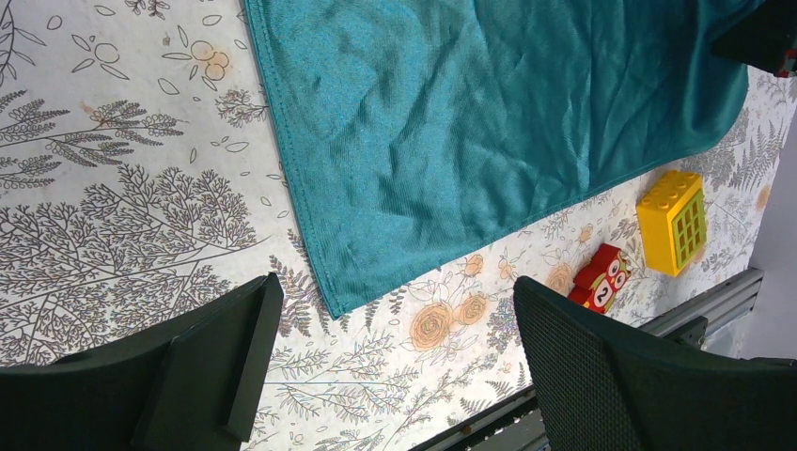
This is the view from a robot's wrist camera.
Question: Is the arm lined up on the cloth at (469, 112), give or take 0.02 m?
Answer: no

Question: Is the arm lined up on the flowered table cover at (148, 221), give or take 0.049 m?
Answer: no

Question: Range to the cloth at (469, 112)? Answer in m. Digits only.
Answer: 0.271

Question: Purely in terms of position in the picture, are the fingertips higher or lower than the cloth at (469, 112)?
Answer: lower

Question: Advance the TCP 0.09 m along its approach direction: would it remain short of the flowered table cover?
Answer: no

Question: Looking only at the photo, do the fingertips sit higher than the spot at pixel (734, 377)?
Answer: yes

